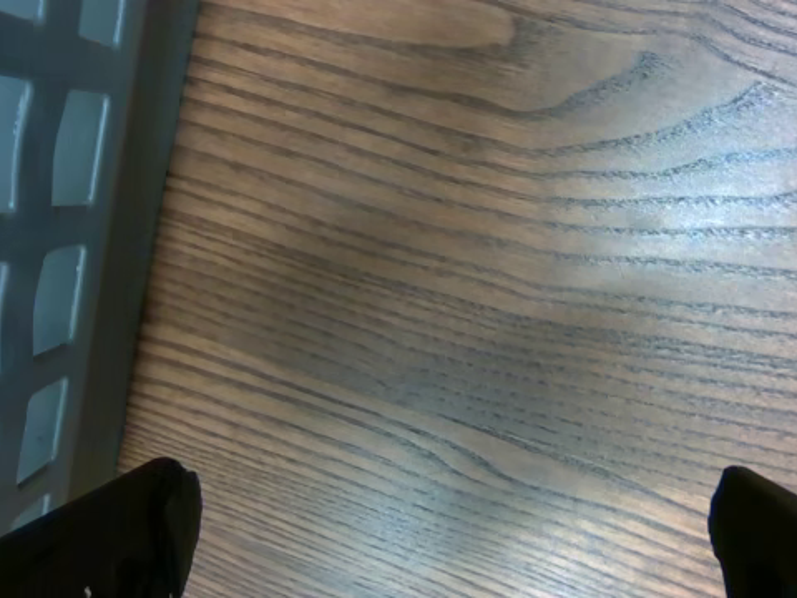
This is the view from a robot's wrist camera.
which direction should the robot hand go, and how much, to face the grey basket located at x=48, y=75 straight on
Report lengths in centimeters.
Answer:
7.7 cm left and 6.6 cm up
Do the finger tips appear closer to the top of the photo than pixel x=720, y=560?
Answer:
yes
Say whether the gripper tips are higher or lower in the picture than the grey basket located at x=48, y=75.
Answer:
lower
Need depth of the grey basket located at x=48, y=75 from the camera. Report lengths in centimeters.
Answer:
10.4 cm
